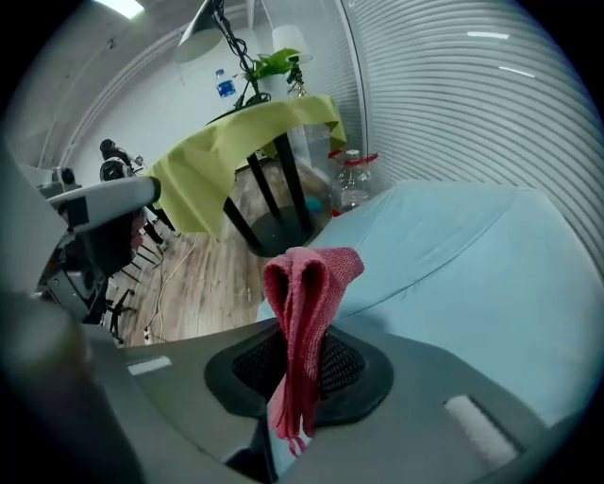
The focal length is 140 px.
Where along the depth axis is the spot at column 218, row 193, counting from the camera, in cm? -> 37.4 centimeters
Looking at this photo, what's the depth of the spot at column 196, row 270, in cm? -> 106.8 centimeters
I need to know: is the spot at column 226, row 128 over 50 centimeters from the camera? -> No
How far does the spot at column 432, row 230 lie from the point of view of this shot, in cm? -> 15.6 centimeters
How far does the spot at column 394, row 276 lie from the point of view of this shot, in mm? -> 158 millimeters
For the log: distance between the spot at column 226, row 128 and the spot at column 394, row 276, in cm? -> 42.7 centimeters
